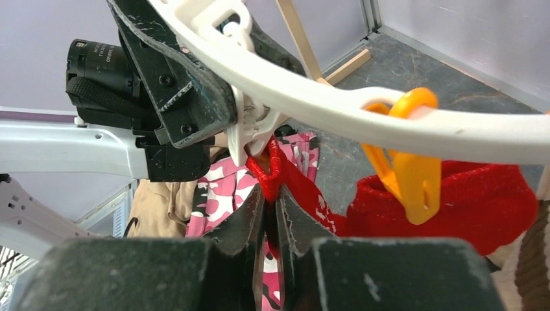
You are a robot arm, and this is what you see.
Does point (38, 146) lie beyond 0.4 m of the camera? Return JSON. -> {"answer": false}
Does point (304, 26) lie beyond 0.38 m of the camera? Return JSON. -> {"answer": true}
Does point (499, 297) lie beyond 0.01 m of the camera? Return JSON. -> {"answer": true}
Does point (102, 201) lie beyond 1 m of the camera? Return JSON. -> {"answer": false}
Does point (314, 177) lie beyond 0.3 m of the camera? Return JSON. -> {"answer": true}
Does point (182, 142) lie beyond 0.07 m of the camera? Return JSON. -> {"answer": true}
